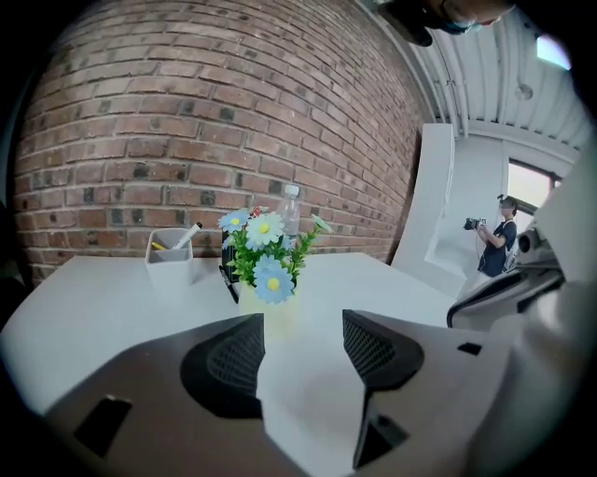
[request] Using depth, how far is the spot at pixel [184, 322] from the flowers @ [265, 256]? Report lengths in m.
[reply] 0.186
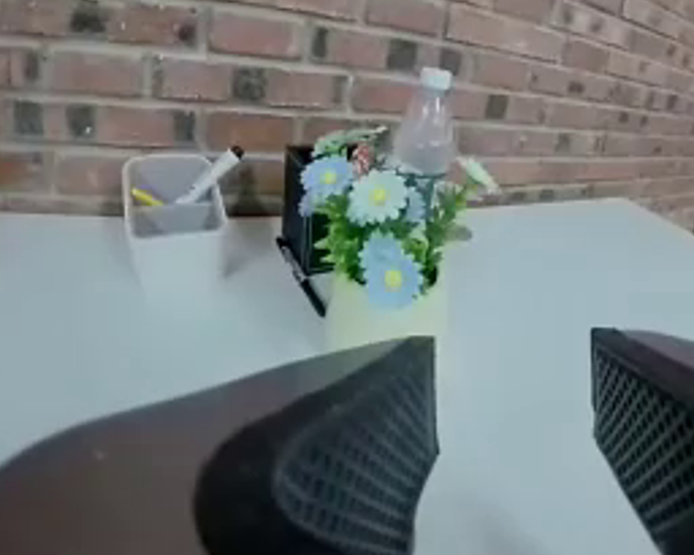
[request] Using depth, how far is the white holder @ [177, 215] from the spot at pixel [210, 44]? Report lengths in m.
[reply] 0.192
